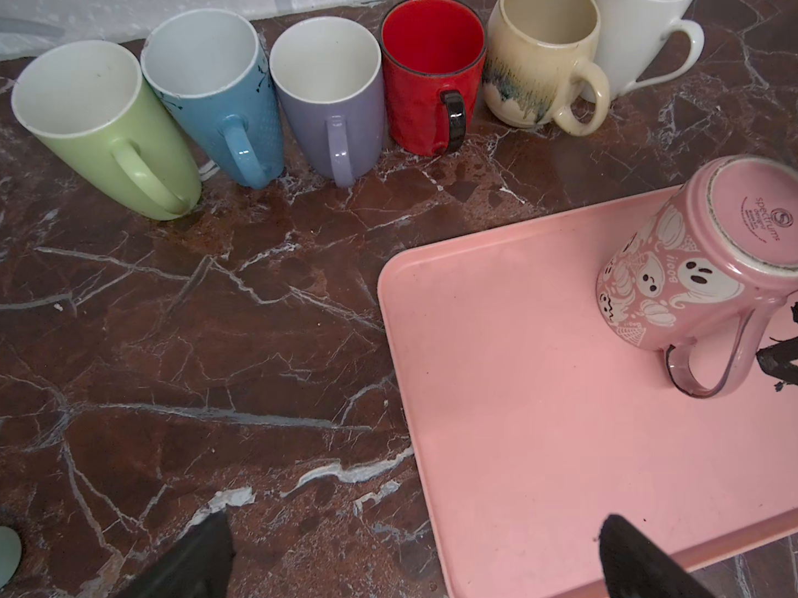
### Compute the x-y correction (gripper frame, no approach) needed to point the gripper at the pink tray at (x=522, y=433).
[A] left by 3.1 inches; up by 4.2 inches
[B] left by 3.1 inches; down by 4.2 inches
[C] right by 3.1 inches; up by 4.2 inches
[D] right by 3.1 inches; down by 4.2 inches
D

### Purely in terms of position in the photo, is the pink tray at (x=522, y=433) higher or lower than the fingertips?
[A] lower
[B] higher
B

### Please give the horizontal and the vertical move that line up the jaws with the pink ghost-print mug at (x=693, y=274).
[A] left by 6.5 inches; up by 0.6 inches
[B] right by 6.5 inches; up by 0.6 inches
B

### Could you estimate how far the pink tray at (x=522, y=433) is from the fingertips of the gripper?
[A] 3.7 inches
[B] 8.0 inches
B

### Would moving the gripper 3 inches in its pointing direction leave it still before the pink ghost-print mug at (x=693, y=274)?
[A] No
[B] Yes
B

